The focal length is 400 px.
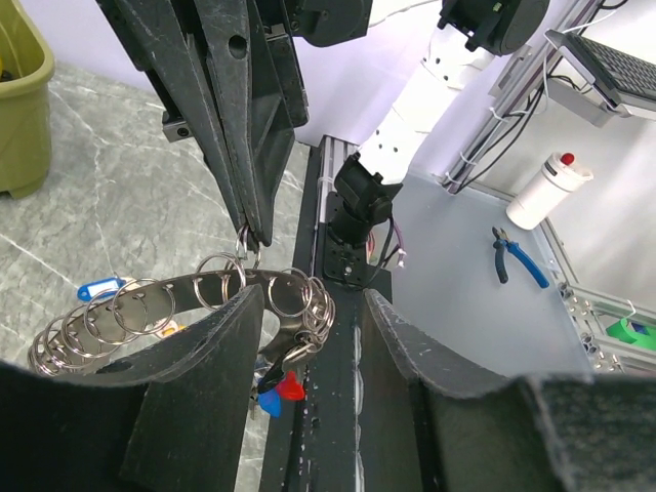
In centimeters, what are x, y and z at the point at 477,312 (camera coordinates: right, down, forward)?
(24.8, 10.5, 65.9)

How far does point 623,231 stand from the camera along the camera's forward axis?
3.737ft

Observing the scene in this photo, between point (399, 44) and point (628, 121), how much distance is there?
0.567 meters

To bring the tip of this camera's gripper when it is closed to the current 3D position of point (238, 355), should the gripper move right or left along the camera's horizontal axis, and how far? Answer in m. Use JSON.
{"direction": "left", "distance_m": 0.019}

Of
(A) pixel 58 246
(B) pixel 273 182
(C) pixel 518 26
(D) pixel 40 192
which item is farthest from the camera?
(D) pixel 40 192

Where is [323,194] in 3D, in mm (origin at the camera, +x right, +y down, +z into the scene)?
(-6, -97, 716)

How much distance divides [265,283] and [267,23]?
0.122 m

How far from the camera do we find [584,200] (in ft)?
3.441

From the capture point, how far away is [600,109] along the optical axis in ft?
2.331

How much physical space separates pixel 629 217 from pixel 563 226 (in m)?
0.179

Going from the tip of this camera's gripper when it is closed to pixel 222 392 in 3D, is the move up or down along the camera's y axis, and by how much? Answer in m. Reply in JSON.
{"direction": "down", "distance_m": 0.017}

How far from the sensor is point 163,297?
0.162 metres

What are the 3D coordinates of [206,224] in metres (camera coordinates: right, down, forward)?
(-0.174, -0.034, 0.581)

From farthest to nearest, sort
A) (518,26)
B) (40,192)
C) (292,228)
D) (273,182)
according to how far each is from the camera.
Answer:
(292,228), (40,192), (518,26), (273,182)

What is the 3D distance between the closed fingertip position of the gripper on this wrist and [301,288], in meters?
0.034

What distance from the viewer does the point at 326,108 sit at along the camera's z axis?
812 mm

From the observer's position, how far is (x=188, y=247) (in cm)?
54.3

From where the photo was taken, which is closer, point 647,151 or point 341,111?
point 341,111

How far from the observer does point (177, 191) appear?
0.606 metres

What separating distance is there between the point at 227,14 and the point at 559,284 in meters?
0.837

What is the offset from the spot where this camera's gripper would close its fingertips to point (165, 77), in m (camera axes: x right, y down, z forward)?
(-0.057, -0.085, 0.007)

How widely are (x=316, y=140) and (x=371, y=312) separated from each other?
78.7cm

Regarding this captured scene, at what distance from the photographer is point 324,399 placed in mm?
469

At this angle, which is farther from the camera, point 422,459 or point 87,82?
point 87,82

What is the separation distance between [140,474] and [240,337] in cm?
5.4

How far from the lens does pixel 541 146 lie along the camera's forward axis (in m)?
0.922
